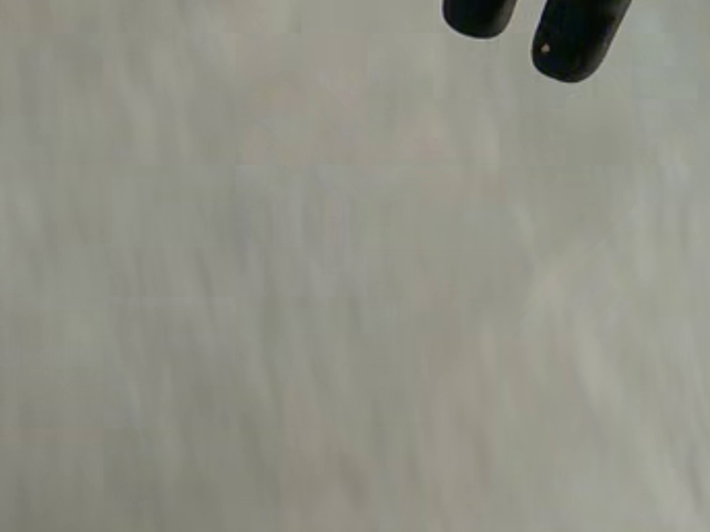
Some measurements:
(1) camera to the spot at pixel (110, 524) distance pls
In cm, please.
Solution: Estimated at 69.6 cm.
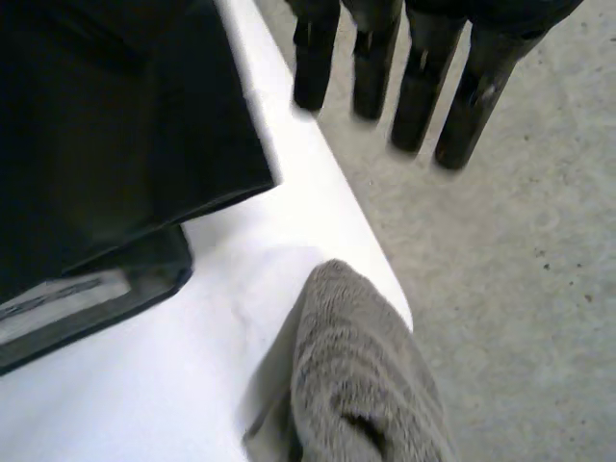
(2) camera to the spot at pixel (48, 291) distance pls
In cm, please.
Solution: Estimated at 14.9 cm.
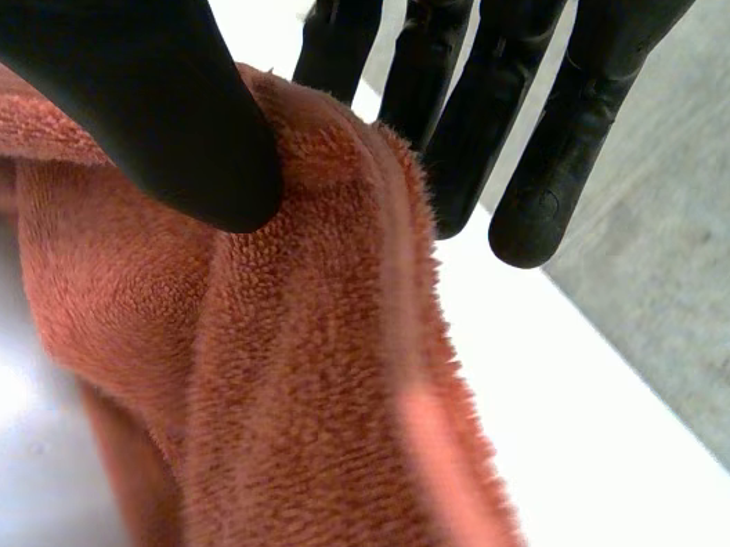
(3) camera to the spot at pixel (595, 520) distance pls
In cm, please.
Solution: Estimated at 33.5 cm.
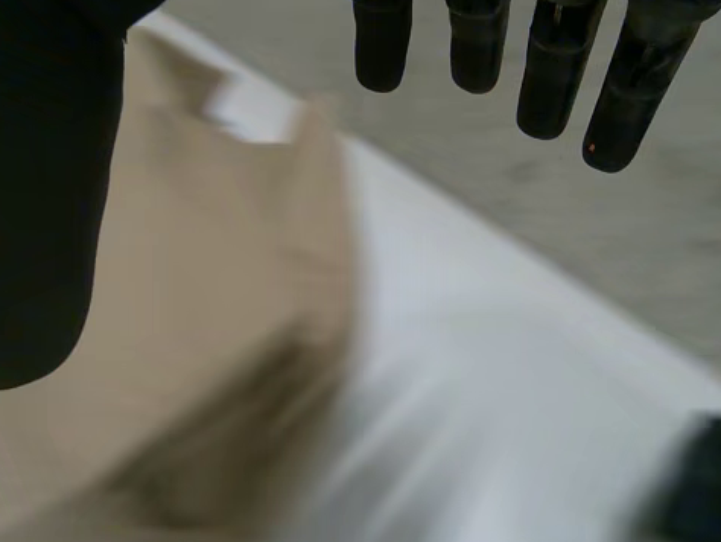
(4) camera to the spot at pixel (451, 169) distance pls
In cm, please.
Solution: Estimated at 70.3 cm.
